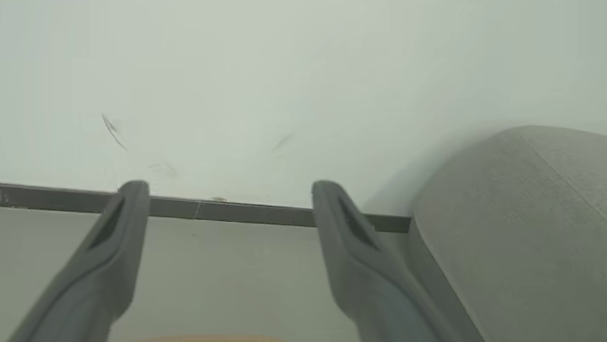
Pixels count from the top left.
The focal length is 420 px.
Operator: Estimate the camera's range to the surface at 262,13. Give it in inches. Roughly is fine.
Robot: Approx. 19 in
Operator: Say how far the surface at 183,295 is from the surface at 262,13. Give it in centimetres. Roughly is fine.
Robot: Approx. 40 cm
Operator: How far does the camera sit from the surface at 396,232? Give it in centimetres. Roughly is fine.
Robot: Approx. 88 cm
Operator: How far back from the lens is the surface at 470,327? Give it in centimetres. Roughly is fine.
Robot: Approx. 64 cm
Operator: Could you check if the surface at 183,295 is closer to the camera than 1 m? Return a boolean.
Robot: True
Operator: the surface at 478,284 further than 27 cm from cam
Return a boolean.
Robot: True
